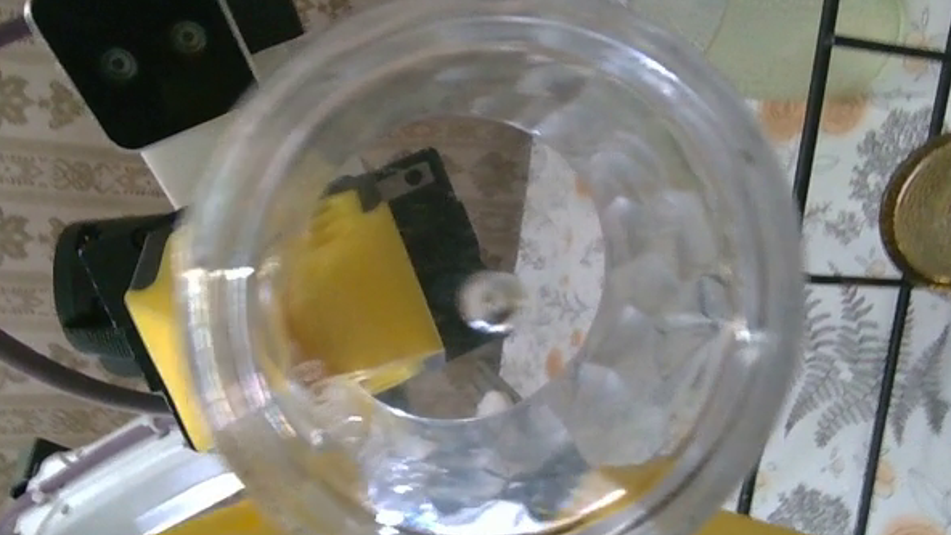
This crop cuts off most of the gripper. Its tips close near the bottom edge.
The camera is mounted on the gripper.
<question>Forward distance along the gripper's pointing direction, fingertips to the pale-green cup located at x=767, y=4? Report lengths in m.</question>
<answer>Around 0.220 m to go.</answer>
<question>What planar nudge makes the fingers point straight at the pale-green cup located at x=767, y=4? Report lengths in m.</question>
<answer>Shift it 0.137 m right and 0.065 m up.</answer>
